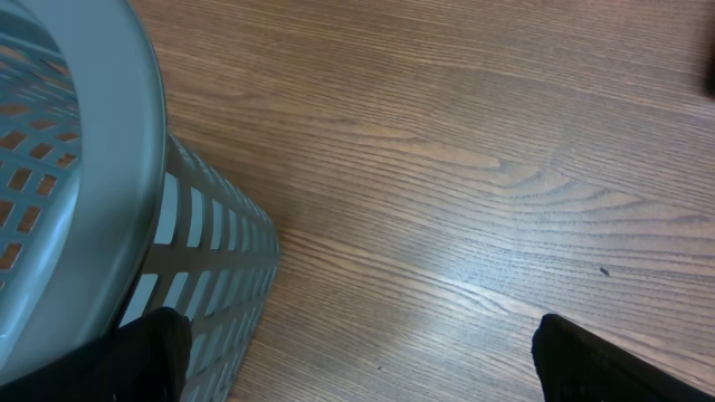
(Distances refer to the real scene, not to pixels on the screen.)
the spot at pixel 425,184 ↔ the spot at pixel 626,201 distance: 186 millimetres
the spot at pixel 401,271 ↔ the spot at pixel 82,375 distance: 296 millimetres
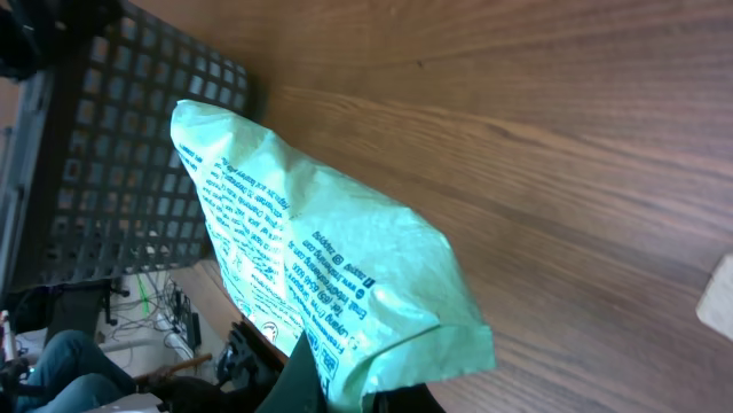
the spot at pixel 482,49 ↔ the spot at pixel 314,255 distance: 345 millimetres
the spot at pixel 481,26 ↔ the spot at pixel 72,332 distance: 2223 millimetres
